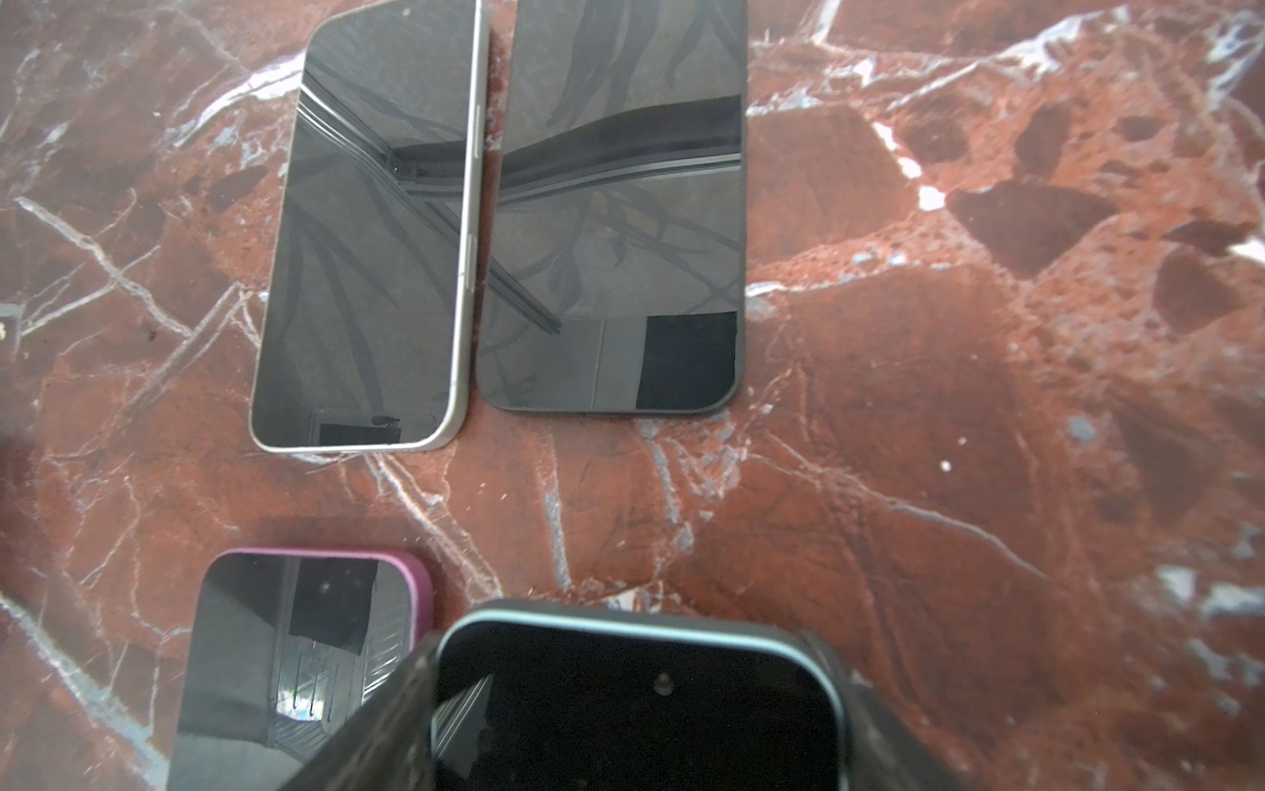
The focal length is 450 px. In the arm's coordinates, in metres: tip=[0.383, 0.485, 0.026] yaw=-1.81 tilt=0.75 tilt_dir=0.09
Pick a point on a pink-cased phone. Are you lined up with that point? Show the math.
Pink-cased phone: pixel (302, 658)
Where the gripper would land if lowered vertically: (626, 637)
Error right in the picture ~ -0.083 m
Error up in the picture ~ -0.007 m
Picture right, in the arm's axes = (cos(yaw), sin(yaw)) = (cos(-1.81), sin(-1.81)) = (-0.237, -0.972)
Picture up, in the arm's axes = (-sin(yaw), cos(yaw)) = (0.972, -0.237)
Move = error right * picture right + error up * picture up = -0.083 * (-0.237, -0.972) + (-0.007) * (0.972, -0.237) = (0.013, 0.082) m
Goal = tip + move = (0.383, 0.485) + (0.013, 0.082) = (0.396, 0.567) m
Distance to move = sqrt(0.013**2 + 0.082**2) = 0.083 m
Lined up (within 0.02 m)? 0.083 >= 0.02, so no
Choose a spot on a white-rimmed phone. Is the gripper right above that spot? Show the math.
White-rimmed phone: pixel (376, 226)
Where the gripper would land if lowered vertically: (626, 637)
Error right in the picture ~ -0.077 m
Error up in the picture ~ 0.109 m
Picture right, in the arm's axes = (cos(yaw), sin(yaw)) = (cos(-1.81), sin(-1.81)) = (-0.237, -0.972)
Picture up, in the arm's axes = (-sin(yaw), cos(yaw)) = (0.972, -0.237)
Move = error right * picture right + error up * picture up = -0.077 * (-0.237, -0.972) + 0.109 * (0.972, -0.237) = (0.124, 0.049) m
Goal = tip + move = (0.383, 0.485) + (0.124, 0.049) = (0.507, 0.534) m
Distance to move = sqrt(0.124**2 + 0.049**2) = 0.133 m
Lined up (within 0.02 m)? 0.133 >= 0.02, so no
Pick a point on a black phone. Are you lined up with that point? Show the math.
Black phone: pixel (623, 205)
Where the gripper would land if lowered vertically: (626, 637)
Error right in the picture ~ 0.003 m
Error up in the picture ~ 0.104 m
Picture right, in the arm's axes = (cos(yaw), sin(yaw)) = (cos(-1.81), sin(-1.81)) = (-0.237, -0.972)
Picture up, in the arm's axes = (-sin(yaw), cos(yaw)) = (0.972, -0.237)
Move = error right * picture right + error up * picture up = 0.003 * (-0.237, -0.972) + 0.104 * (0.972, -0.237) = (0.100, -0.028) m
Goal = tip + move = (0.383, 0.485) + (0.100, -0.028) = (0.483, 0.457) m
Distance to move = sqrt(0.100**2 + (-0.028)**2) = 0.104 m
Lined up (within 0.02 m)? 0.104 >= 0.02, so no
